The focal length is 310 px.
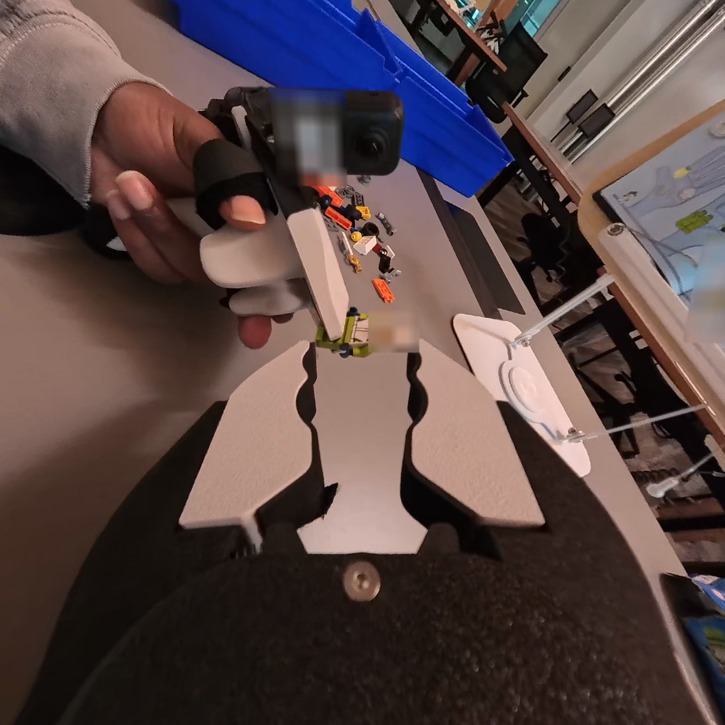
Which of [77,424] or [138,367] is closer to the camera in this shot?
[77,424]

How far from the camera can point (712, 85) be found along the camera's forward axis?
10.682 feet

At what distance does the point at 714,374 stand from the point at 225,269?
35.3 centimetres

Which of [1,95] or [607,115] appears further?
[607,115]

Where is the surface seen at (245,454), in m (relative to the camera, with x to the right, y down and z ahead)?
(-0.029, 0.023, 0.075)

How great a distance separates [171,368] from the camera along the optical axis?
0.188 m

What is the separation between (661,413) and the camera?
1458 millimetres

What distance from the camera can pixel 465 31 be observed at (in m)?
2.341

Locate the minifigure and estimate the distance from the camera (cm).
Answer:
(348, 338), 13.9 cm

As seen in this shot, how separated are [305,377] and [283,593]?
63mm

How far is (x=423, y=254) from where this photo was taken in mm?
437

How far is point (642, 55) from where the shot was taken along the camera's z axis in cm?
370.5

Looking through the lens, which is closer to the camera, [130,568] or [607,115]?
[130,568]

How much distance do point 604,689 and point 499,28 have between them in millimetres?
3990

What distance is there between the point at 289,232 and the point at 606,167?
217.11 inches

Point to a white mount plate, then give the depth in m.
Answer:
(519,386), 0.381 m

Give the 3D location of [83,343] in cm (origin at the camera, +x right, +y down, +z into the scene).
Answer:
(-15.4, -1.1, 17.0)

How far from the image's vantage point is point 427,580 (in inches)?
1.94

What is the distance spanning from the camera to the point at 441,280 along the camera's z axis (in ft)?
1.413
